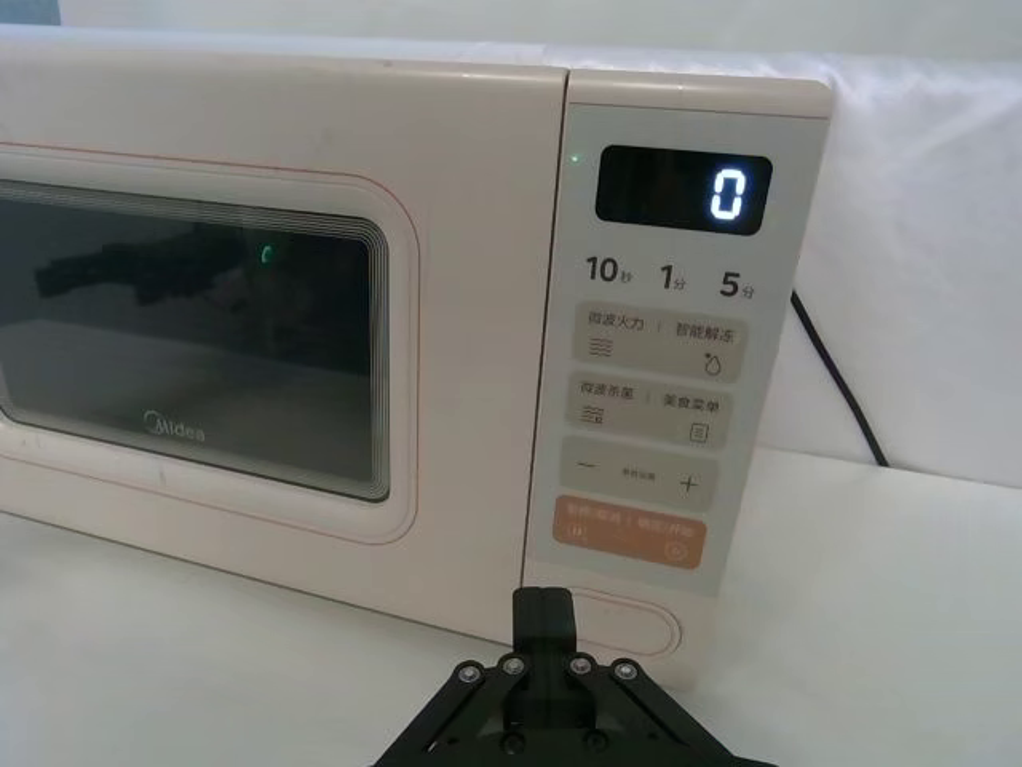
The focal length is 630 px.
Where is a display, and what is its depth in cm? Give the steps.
Pixel: (685, 190)
Opposite edges: (597, 180), (767, 197)
Size in pixels = sqrt((767 - 597)^2 + (197 - 180)^2) = 171 px
True size ≈ 5.3 cm
Distance = focal length * true size / size in pixels = 630 * 5.3 / 171 = 19.5 cm
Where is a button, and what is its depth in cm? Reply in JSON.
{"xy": [631, 625], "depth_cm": 26.4}
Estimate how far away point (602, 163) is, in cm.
20.3
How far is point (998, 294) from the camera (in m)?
0.441
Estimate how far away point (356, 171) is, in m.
0.227
